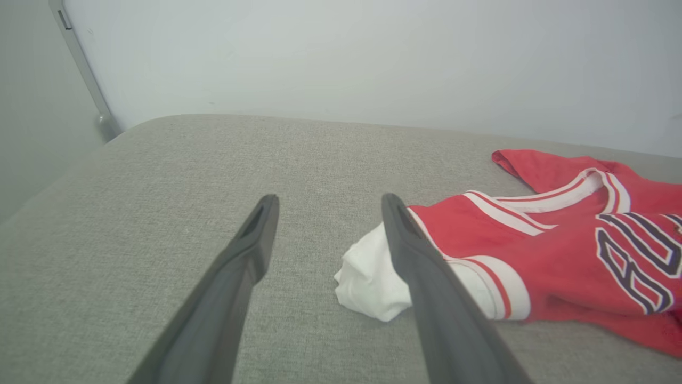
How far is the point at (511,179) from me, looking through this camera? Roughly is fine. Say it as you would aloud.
Thirty centimetres.

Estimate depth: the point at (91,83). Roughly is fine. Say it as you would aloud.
Fifty-seven centimetres.

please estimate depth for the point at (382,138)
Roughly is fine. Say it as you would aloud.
Thirty-eight centimetres.

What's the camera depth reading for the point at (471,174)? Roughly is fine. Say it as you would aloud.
Thirty centimetres.

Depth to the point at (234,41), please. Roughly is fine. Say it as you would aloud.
Fifty-two centimetres.

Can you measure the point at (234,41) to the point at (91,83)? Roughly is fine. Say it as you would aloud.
Thirty-six centimetres.

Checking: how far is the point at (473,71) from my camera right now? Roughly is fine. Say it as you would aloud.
Fifty-four centimetres.

